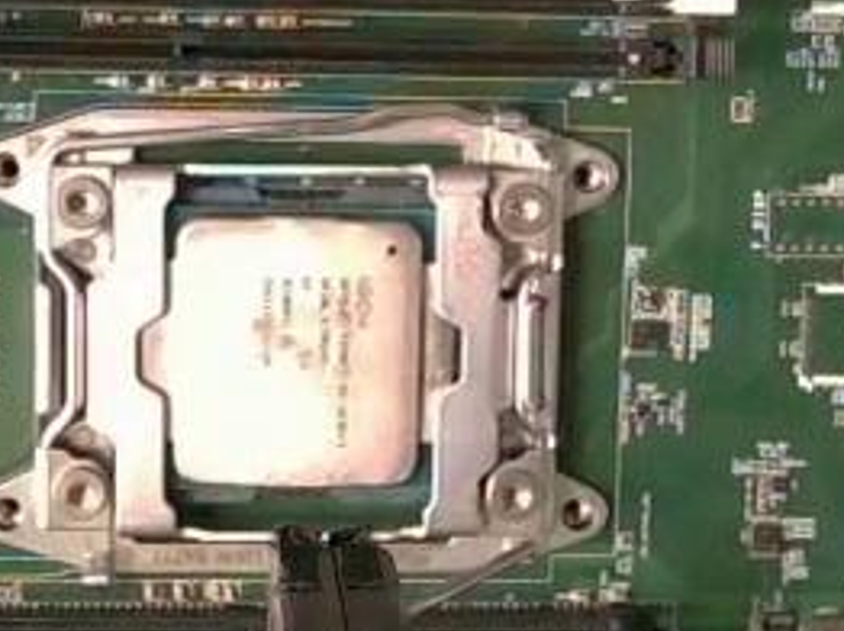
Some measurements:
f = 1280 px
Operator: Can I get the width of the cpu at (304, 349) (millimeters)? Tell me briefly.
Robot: Close to 44 millimetres.
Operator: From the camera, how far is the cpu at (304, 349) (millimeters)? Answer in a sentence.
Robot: I'd estimate 202 millimetres.
